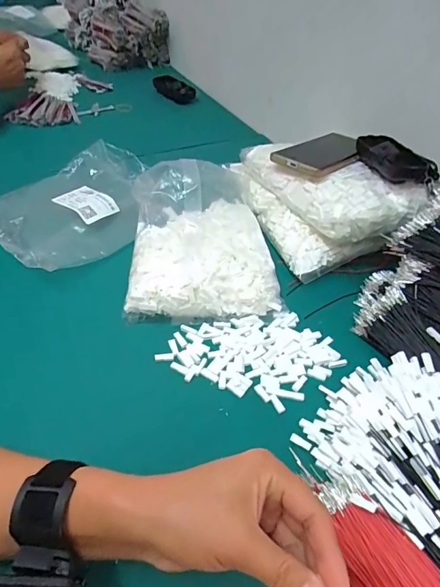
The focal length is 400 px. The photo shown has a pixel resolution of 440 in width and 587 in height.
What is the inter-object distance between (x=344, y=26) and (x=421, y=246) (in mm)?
1365

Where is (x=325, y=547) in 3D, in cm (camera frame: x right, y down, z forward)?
(5.8, 14.0, 22.1)

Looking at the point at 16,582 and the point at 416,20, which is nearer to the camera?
the point at 16,582

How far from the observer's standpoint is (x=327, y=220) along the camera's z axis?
479 mm

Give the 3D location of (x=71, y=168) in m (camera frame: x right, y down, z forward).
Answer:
(-0.224, -0.188, 0.605)

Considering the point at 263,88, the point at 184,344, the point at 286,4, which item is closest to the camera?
the point at 184,344

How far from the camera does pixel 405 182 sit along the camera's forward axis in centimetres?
51.1

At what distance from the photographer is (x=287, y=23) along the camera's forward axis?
1.348 meters

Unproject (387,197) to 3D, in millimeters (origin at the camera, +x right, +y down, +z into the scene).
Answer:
(208, -120, 501)

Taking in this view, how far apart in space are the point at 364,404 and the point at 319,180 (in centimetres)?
28.5

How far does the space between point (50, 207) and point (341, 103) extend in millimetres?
1490

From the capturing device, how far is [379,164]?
50.3cm

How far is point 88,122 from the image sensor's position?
801 millimetres

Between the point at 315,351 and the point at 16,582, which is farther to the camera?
the point at 315,351

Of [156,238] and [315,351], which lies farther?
[156,238]

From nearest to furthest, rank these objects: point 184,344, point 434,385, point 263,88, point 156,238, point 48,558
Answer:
point 48,558
point 434,385
point 184,344
point 156,238
point 263,88

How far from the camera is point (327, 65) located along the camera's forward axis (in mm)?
1534

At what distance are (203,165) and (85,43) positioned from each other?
2.732 ft

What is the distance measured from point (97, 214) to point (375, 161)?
0.371 metres

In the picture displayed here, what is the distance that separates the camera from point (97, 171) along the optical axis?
61.3 centimetres

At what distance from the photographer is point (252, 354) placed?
0.428 metres

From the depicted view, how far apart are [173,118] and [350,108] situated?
106.9 centimetres

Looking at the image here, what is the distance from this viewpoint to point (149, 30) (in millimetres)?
1026
